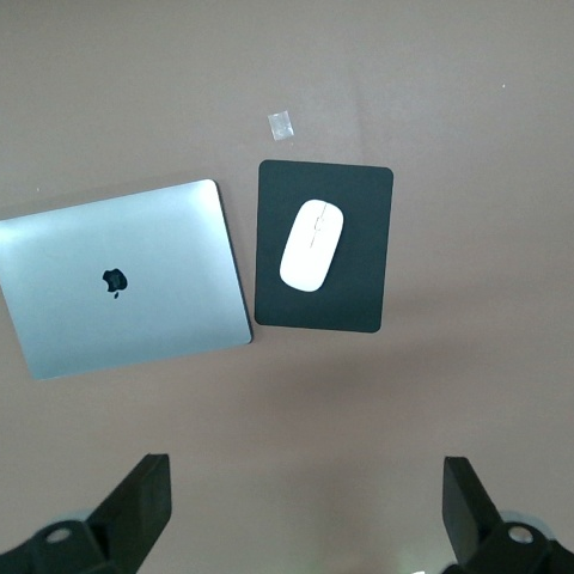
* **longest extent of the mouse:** 11.2 cm.
